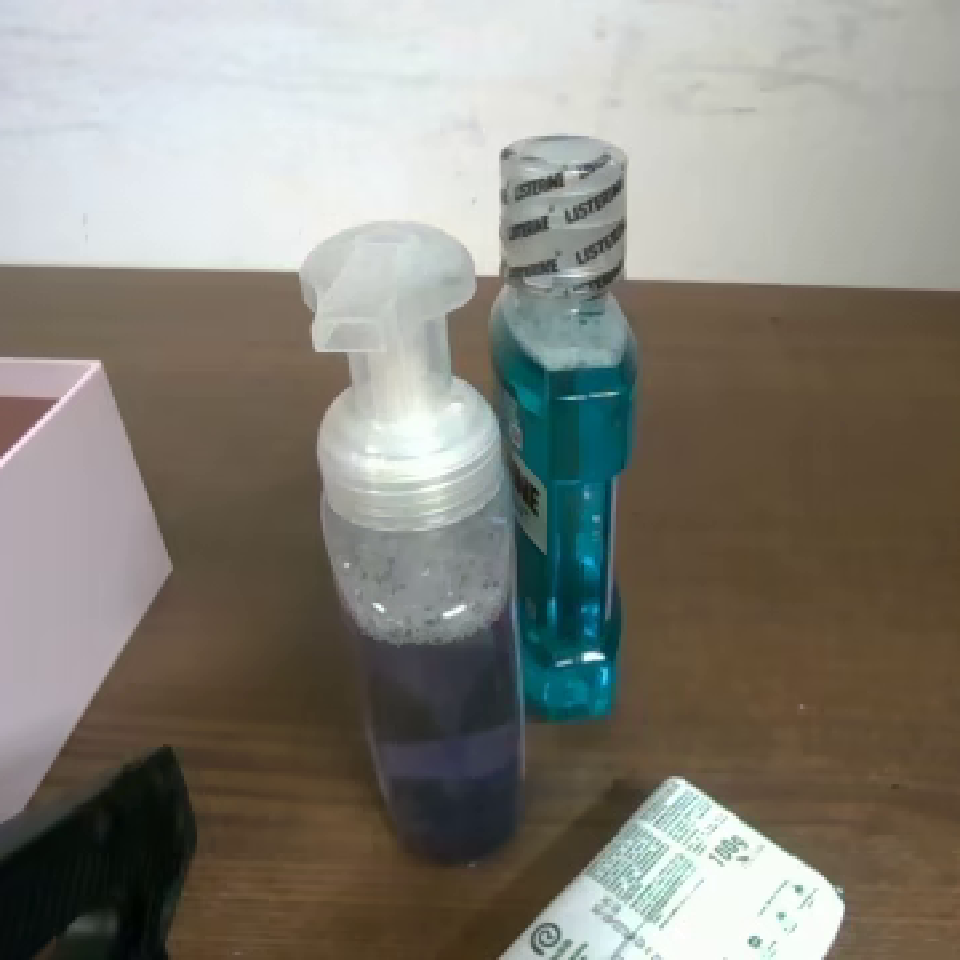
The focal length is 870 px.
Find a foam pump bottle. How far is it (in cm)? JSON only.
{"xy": [412, 465], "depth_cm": 18.1}
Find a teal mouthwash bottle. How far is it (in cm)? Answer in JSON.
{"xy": [561, 324], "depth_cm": 21.4}
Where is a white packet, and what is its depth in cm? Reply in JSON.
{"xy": [692, 892], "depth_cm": 20.7}
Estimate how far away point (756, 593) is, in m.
0.34
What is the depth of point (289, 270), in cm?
60.0
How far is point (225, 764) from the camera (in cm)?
27.0
